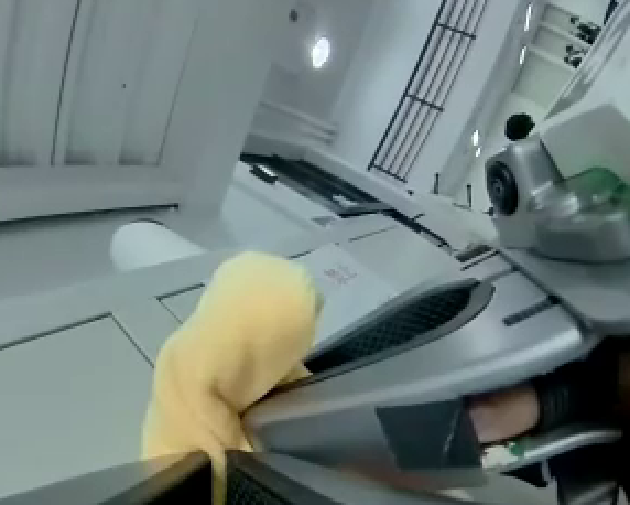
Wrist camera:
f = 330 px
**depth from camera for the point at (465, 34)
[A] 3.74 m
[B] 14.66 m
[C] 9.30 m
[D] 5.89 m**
[D] 5.89 m

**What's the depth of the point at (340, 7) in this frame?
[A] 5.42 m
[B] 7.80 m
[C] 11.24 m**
[A] 5.42 m

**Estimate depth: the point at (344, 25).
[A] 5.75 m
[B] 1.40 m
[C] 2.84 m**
[A] 5.75 m

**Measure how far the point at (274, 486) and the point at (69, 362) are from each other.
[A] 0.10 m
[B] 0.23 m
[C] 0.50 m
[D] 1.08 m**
[A] 0.10 m

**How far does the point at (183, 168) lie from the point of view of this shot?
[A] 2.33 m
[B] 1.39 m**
[B] 1.39 m

